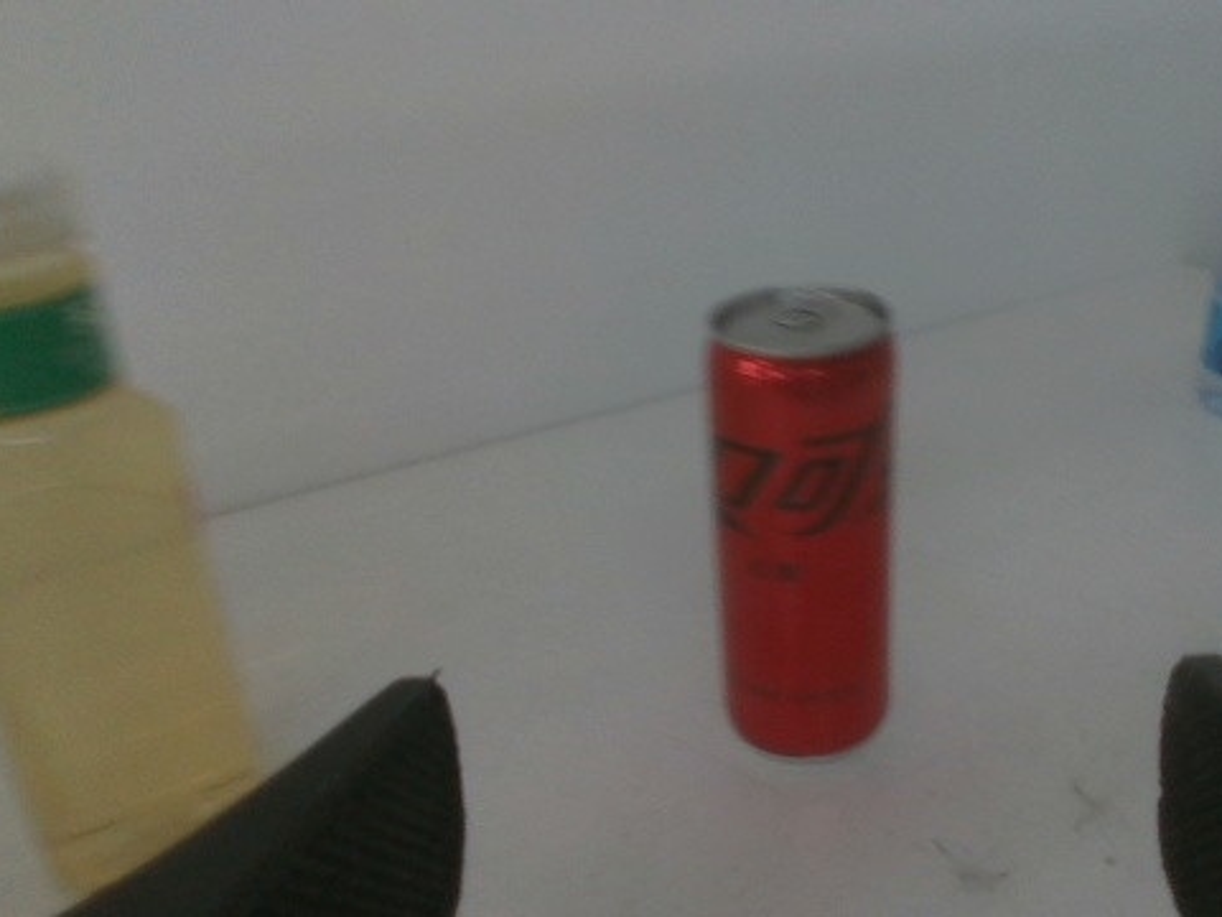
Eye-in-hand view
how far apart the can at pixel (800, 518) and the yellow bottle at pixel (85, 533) About 183 millimeters
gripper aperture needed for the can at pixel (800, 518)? About 51 millimeters
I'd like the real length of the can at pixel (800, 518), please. About 145 millimeters
